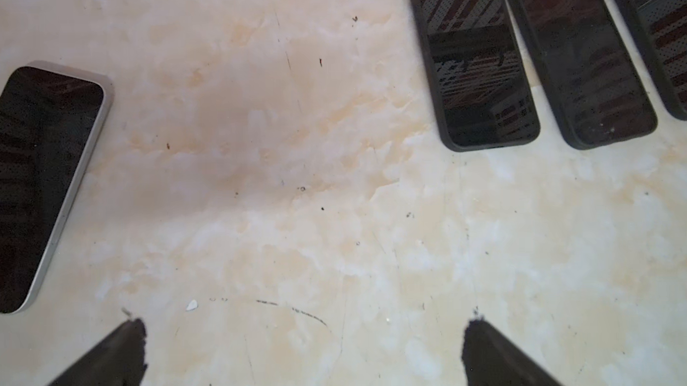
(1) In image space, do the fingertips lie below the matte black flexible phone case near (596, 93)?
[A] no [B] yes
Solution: B
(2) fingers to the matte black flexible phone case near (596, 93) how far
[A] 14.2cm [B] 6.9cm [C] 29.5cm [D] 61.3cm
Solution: C
